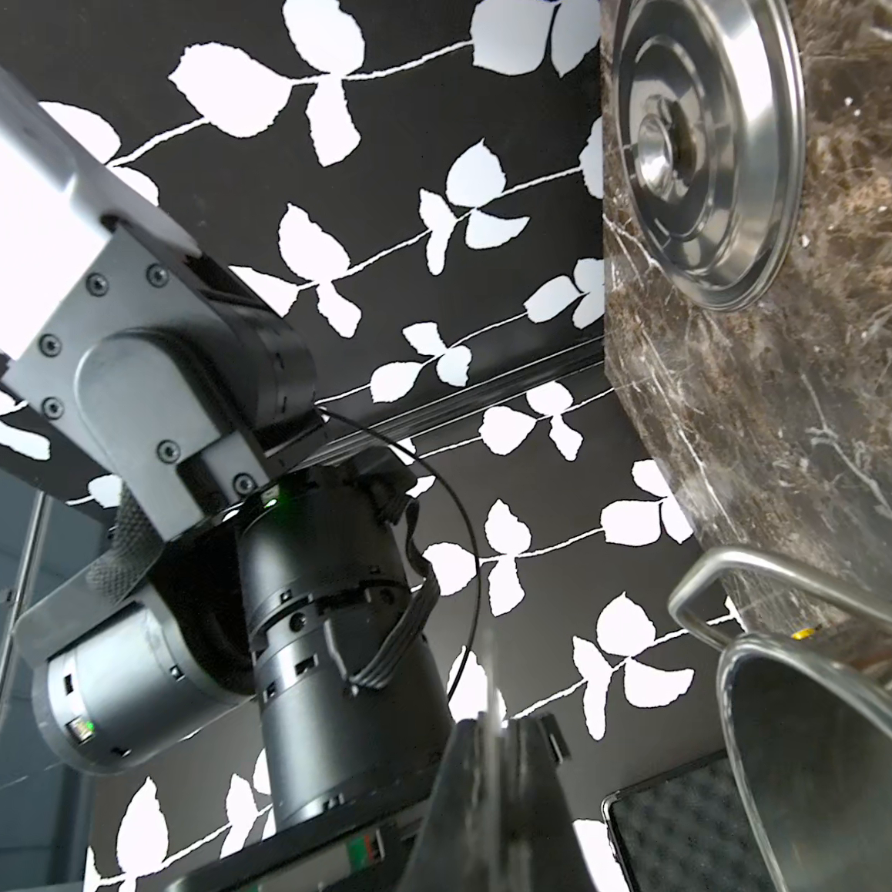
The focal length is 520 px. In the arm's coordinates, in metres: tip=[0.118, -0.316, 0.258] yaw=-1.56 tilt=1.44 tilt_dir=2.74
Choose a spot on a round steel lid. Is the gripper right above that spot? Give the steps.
Round steel lid: at (709, 105)
Going straight down, the gripper lands: right of the image
Offset right in the image ~ -0.198 m
Offset up in the image ~ -0.269 m
Image right, in the arm's axes = (cos(yaw), sin(yaw)) = (cos(-1.56), sin(-1.56)) = (0.011, -1.000)
Image up, in the arm's axes = (-sin(yaw), cos(yaw)) = (1.000, 0.011)
Move = offset right * image right + offset up * image up = -0.198 * (0.011, -1.000) + (-0.269) * (1.000, 0.011) = (-0.271, 0.195) m
Goal = tip + move = (0.118, -0.316) + (-0.271, 0.195) = (-0.153, -0.121) m
Length of the move = sqrt((-0.271)**2 + 0.195**2) = 0.334 m
Lined up (within 0.02 m)? 0.334 >= 0.02, so no
